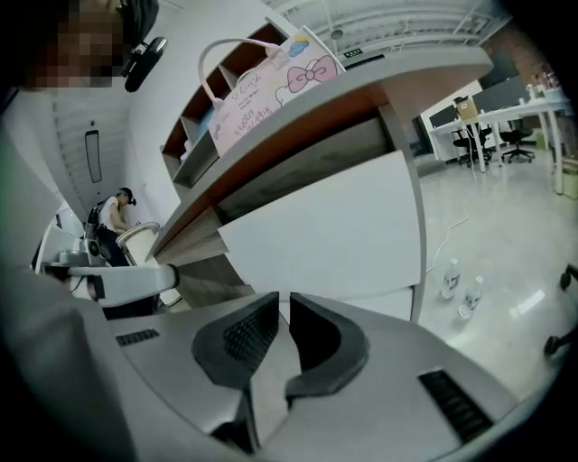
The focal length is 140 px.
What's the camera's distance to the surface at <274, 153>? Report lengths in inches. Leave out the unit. 4.0
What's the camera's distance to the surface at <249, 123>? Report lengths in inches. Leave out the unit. 10.1
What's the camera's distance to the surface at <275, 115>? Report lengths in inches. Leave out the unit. 2.4
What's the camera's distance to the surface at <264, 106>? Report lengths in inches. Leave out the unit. 9.0
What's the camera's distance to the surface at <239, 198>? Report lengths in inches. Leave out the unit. 6.4
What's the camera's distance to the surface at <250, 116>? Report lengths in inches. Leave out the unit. 9.8
